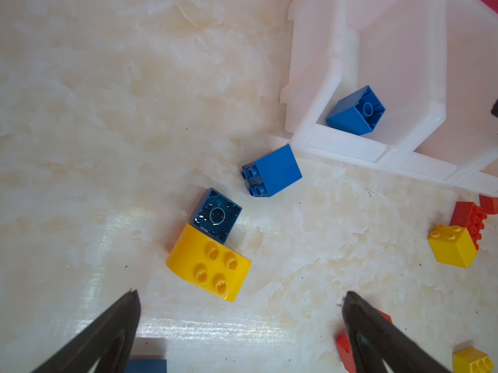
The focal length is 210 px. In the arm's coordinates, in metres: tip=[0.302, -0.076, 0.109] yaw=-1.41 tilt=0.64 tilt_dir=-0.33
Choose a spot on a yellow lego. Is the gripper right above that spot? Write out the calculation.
Yellow lego: at (202, 261)
Where the gripper would land: (210, 264)
Offset right in the picture ≈ -0.006 m
Offset up in the picture ≈ 0.002 m
Picture right, in the arm's axes = (cos(yaw), sin(yaw)) = (cos(-1.41), sin(-1.41)) = (0.160, -0.987)
Picture up, in the arm's axes = (-sin(yaw), cos(yaw)) = (0.987, 0.160)
Move = offset right × picture right + offset up × picture up = -0.006 × (0.160, -0.987) + 0.002 × (0.987, 0.160) = (0.001, 0.006) m
New position = tip + move = (0.302, -0.076) + (0.001, 0.006) = (0.303, -0.070) m
Distance to move = √(0.001² + 0.006²) = 0.006 m
Lined up (within 0.02 m)? 0.006 < 0.02, so yes
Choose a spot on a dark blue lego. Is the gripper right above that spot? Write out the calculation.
Dark blue lego: at (214, 216)
Where the gripper would land: (210, 264)
Offset right in the picture ≈ 0.008 m
Offset up in the picture ≈ 0.031 m
Picture right, in the arm's axes = (cos(yaw), sin(yaw)) = (cos(-1.41), sin(-1.41)) = (0.160, -0.987)
Picture up, in the arm's axes = (-sin(yaw), cos(yaw)) = (0.987, 0.160)
Move = offset right × picture right + offset up × picture up = 0.008 × (0.160, -0.987) + 0.031 × (0.987, 0.160) = (0.032, -0.003) m
New position = tip + move = (0.302, -0.076) + (0.032, -0.003) = (0.334, -0.079) m
Distance to move = √(0.032² + (-0.003)²) = 0.032 m
Lined up (within 0.02 m)? 0.032 ≥ 0.02, so no
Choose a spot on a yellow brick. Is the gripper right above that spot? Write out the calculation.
Yellow brick: at (471, 360)
Where the gripper would land: (210, 264)
Offset right in the picture ≈ 0.368 m
Offset up in the picture ≈ -0.160 m
Picture right, in the arm's axes = (cos(yaw), sin(yaw)) = (cos(-1.41), sin(-1.41)) = (0.160, -0.987)
Picture up, in the arm's axes = (-sin(yaw), cos(yaw)) = (0.987, 0.160)
Move = offset right × picture right + offset up × picture up = 0.368 × (0.160, -0.987) + (-0.160) × (0.987, 0.160) = (-0.099, -0.389) m
New position = tip + move = (0.302, -0.076) + (-0.099, -0.389) = (0.203, -0.465) m
Distance to move = √((-0.099)² + (-0.389)²) = 0.401 m
Lined up (within 0.02 m)? 0.401 ≥ 0.02, so no
